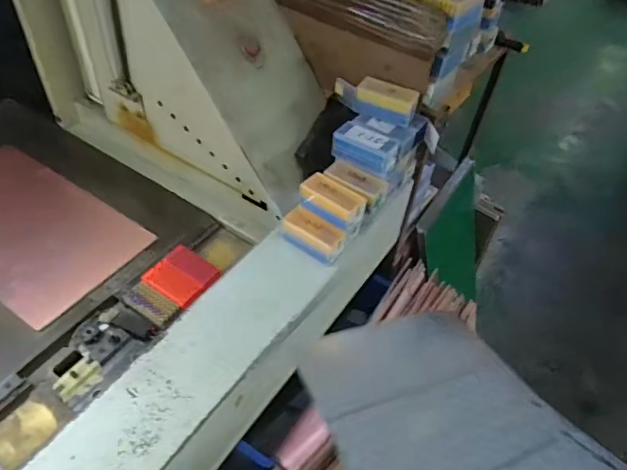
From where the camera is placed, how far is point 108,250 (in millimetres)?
1022

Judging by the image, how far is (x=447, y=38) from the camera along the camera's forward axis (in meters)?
0.95

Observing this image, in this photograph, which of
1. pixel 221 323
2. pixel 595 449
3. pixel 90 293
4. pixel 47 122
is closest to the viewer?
pixel 595 449

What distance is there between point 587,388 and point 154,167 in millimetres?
1696

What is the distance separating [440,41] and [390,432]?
70.8 centimetres

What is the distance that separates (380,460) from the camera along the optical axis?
63.7 cm

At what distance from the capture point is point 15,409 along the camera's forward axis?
2.686 feet

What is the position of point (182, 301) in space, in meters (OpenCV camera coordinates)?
(-0.249, 0.127, 0.950)

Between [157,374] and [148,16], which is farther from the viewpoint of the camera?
[148,16]

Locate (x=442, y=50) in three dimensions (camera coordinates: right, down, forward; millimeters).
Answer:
(252, -360, 971)

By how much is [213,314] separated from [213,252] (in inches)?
10.51

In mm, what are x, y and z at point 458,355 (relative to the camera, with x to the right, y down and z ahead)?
(227, 189, 778)

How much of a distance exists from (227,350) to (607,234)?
66.11 inches

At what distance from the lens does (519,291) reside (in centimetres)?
186.8

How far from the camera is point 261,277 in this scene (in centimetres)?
93.3

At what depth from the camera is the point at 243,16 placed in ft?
3.45

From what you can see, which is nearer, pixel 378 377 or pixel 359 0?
pixel 378 377

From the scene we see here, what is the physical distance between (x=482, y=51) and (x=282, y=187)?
65.0 cm

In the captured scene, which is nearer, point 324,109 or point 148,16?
point 148,16

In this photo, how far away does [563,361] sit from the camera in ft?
6.08

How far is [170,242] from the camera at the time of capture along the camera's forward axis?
1057 millimetres

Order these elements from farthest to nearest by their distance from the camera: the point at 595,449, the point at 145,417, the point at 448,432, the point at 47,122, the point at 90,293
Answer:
the point at 47,122 > the point at 90,293 > the point at 145,417 > the point at 448,432 > the point at 595,449

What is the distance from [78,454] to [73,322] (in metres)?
0.28
